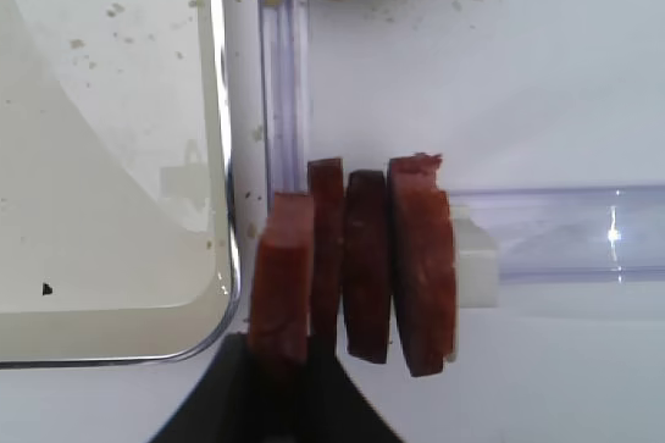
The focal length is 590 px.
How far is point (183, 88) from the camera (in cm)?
20.3
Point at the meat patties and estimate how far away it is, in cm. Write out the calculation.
Pixel: (366, 264)
Endpoints: (366, 170), (366, 360)
Span in the image = 360 - 170 = 190 px
Actual span ~ 5.5 cm
Distance = focal length * actual span / span in the image = 590 * 5.5 / 190 = 17.1 cm
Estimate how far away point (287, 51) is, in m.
0.200
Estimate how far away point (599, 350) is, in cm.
22.3
